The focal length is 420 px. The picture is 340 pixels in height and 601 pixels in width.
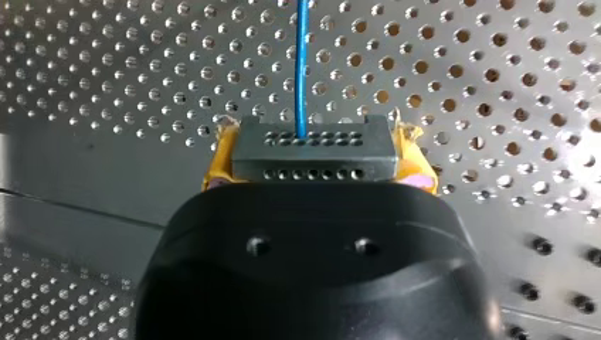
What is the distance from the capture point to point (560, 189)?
0.25 metres

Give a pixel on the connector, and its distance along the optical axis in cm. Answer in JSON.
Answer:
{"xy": [316, 145], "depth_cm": 12.6}

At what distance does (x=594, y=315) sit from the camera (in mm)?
254

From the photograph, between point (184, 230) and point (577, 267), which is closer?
point (184, 230)

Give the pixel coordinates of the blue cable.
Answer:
(302, 64)

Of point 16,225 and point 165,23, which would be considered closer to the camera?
point 165,23

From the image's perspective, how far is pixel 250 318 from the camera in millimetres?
67

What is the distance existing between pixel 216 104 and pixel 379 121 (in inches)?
7.27

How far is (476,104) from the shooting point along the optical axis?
251 mm

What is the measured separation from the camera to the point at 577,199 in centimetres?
24.6

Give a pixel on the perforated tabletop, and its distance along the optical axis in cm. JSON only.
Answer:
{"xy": [495, 85], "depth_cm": 24.7}

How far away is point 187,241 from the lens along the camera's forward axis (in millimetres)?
80

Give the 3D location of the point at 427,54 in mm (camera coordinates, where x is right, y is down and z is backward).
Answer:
(76, -71, -253)

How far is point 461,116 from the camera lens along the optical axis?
25.5 cm

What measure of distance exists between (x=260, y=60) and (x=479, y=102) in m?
0.14

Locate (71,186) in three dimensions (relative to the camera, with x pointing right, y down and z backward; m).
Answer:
(-0.183, 0.010, -0.342)

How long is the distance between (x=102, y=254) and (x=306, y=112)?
20.7 centimetres

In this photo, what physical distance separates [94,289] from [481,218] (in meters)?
0.30

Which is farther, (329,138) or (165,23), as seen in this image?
(165,23)

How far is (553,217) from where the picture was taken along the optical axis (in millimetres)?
251
